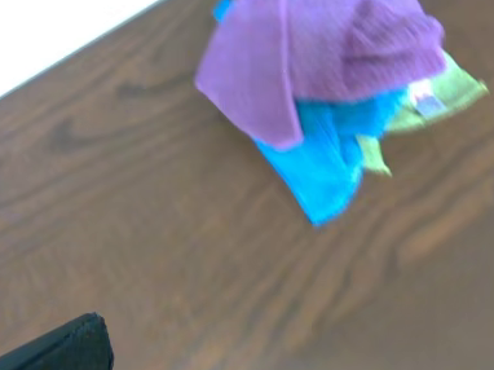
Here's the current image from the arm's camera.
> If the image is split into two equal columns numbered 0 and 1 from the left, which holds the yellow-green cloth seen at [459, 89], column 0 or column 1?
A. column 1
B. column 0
A
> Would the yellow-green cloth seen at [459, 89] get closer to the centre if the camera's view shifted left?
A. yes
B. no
B
